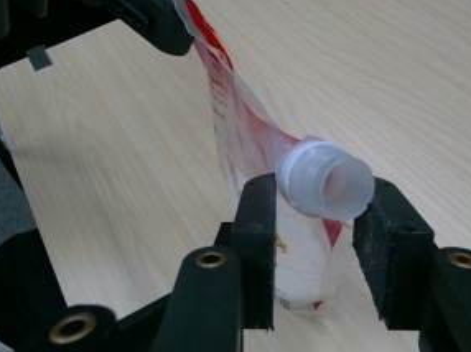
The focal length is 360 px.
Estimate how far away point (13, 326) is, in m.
0.335
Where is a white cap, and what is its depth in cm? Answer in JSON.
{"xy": [323, 176], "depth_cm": 7.6}
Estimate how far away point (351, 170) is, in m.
0.078
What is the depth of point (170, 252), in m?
0.294
